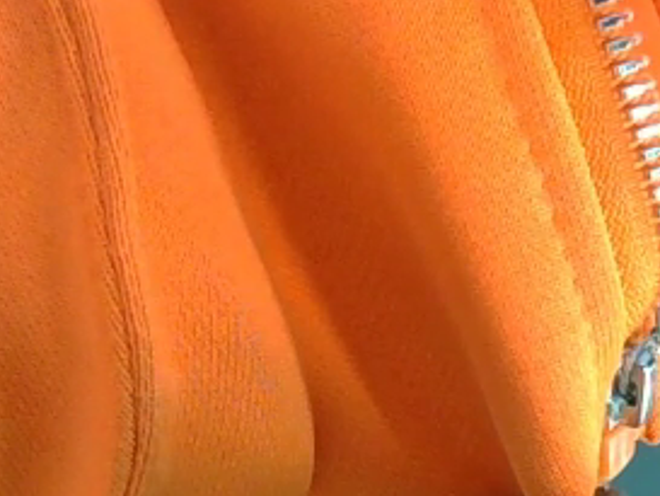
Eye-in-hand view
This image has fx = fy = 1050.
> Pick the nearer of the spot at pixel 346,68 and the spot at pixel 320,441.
spot at pixel 346,68
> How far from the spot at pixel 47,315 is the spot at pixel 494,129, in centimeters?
5.4
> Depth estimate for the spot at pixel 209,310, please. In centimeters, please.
12.7
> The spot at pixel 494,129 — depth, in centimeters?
11.1
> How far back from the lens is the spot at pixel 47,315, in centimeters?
12.6
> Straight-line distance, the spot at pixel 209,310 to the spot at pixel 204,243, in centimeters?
0.8
